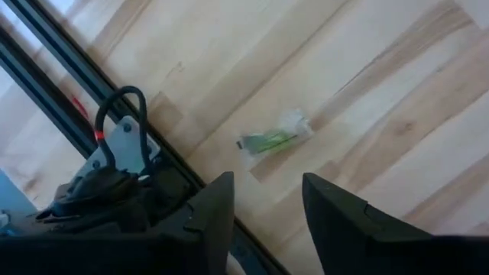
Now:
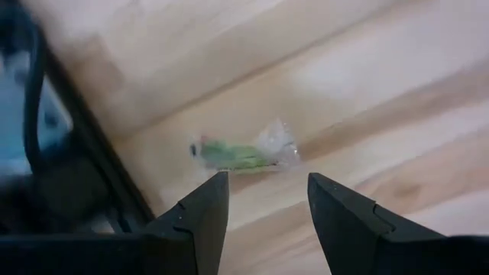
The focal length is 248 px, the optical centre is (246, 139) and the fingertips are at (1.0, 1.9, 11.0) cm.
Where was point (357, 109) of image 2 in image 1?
[343, 81]
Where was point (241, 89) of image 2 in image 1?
[258, 93]
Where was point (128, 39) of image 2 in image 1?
[178, 88]
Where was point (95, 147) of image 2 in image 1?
[175, 161]
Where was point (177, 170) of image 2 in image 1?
[232, 163]
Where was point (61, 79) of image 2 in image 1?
[146, 126]
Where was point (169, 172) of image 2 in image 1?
[227, 166]
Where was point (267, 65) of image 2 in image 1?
[273, 70]
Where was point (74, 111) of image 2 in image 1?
[159, 142]
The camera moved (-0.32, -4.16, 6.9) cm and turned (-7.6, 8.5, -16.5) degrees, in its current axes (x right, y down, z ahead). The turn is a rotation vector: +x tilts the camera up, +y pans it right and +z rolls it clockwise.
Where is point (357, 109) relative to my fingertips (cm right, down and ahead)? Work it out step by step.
Same point in image 1: (343, 81)
Lens distortion: small
Without the rotation = (343, 81) rotated by (7.6, -8.5, 16.5) degrees = (322, 74)
Shift in x = 322 - 357 = -35 px
Pixels from centre = 322 - 246 = 76 px
Depth = (focal length * move right - pixels from centre * move ahead) / shift = (248 * (-0.32) - 76 * 6.9) / (-35) = (-79.36 - 524.4) / (-35) = -603.76 / (-35) = 17.3 cm
Right of the camera = (x - centre x) * depth / focal length = (357 - 246) * 17.3 / 248 = 7.7 cm
Down from the camera = (y - centre y) * depth / focal length = (109 - 139) * 17.3 / 248 = -2.1 cm
From the fingertips = (right, down, depth) - fingertips = (7.7, -2.1, 17.3) - (1.0, 1.9, 11.0) = (6.7, -4.0, 6.3) cm
Between the fingers? no
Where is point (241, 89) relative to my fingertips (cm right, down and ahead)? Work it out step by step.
Same point in image 1: (258, 93)
Lens distortion: small
Without the rotation = (258, 93) rotated by (7.6, -8.5, 16.5) degrees = (239, 59)
Shift in y = 59 - 89 = -30 px
Pixels from centre = 59 - 139 = -80 px
Depth = (focal length * move down - pixels from centre * move ahead) / shift = (248 * (-4.16) - (-80) * 6.9) / (-30) = (-1031.68 - (-552)) / (-30) = -479.68 / (-30) = 16.0 cm
Right of the camera = (x - centre x) * depth / focal length = (241 - 246) * 16.0 / 248 = -0.3 cm
Down from the camera = (y - centre y) * depth / focal length = (89 - 139) * 16.0 / 248 = -3.2 cm
From the fingertips = (right, down, depth) - fingertips = (-0.3, -3.2, 16.0) - (1.0, 1.9, 11.0) = (-1.3, -5.1, 5.0) cm
Between the fingers? no
